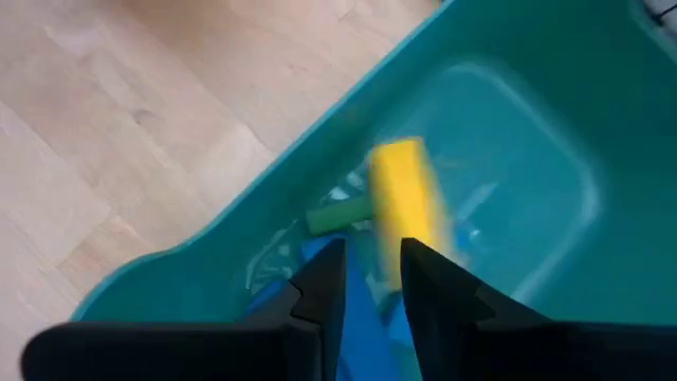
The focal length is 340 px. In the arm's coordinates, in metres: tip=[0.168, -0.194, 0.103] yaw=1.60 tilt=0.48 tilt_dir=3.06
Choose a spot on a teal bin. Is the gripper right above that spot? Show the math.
Teal bin: at (508, 243)
Spot straight below the gripper: (348, 241)
Offset right in the image ≈ 0.106 m
Offset up in the image ≈ -0.002 m
Image right, in the arm's axes = (cos(yaw), sin(yaw)) = (cos(1.60), sin(1.60)) = (-0.029, 1.000)
Image up, in the arm's axes = (-sin(yaw), cos(yaw)) = (-1.000, -0.029)
Move = offset right * image right + offset up * image up = 0.106 * (-0.029, 1.000) + (-0.002) * (-1.000, -0.029) = (-0.001, 0.106) m
Goal = tip + move = (0.168, -0.194) + (-0.001, 0.106) = (0.167, -0.088) m
Length of the move = sqrt((-0.001)^2 + 0.106^2) = 0.106 m
Lined up (within 0.02 m)? 0.106 >= 0.02, so no
